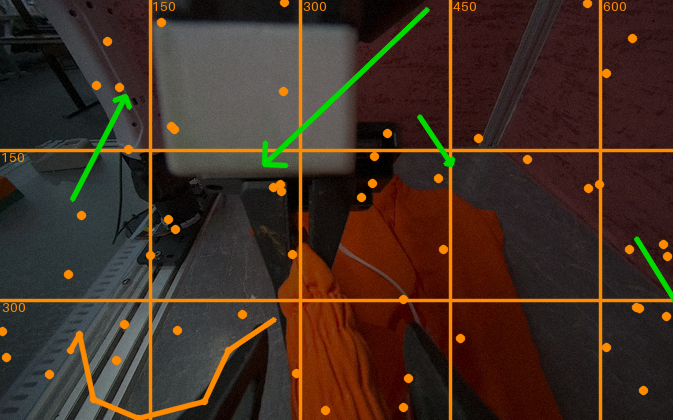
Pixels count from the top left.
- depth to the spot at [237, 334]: 30.3 centimetres.
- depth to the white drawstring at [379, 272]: 34.9 centimetres.
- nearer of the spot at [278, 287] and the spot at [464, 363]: The spot at [278, 287].
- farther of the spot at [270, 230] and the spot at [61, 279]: The spot at [61, 279].
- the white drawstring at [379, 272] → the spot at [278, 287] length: 26.3 centimetres.
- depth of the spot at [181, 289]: 35.0 centimetres.
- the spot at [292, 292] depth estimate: 10.3 centimetres.
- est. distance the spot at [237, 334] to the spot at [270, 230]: 26.2 centimetres.
